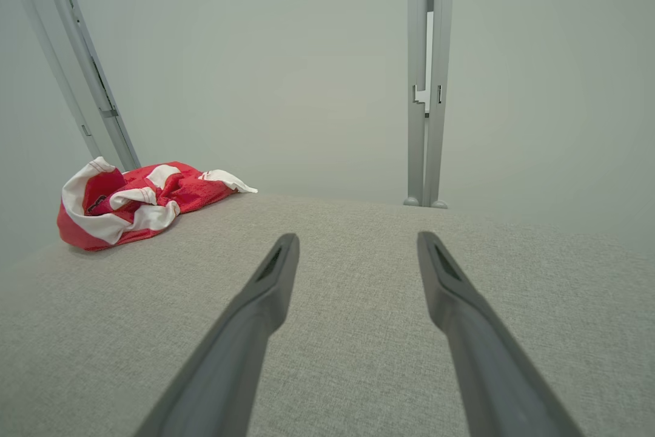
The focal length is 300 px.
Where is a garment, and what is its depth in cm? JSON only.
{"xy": [121, 207], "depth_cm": 39.6}
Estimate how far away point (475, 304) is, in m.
0.075
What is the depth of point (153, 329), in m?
0.266
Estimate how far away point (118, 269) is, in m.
0.352
